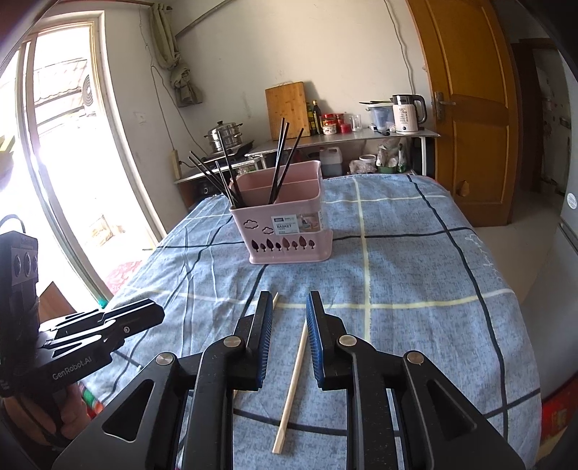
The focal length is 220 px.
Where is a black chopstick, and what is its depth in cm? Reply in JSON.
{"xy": [271, 195], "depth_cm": 34.3}
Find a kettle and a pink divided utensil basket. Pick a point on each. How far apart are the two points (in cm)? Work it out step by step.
Kettle: pixel (406, 118), depth ~ 96.4 cm
Pink divided utensil basket: pixel (285, 230), depth ~ 34.4 cm
Gap in the image plane ~ 94.3 cm
Depth gap = 96.4 - 34.4 = 62.0 cm
Straight-line distance = sqrt(gap in the image plane**2 + depth gap**2) = sqrt(94.3**2 + 62.0**2) = 112.9 cm
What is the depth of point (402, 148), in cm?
134.0
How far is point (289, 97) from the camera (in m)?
1.394
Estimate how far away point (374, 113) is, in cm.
119.9
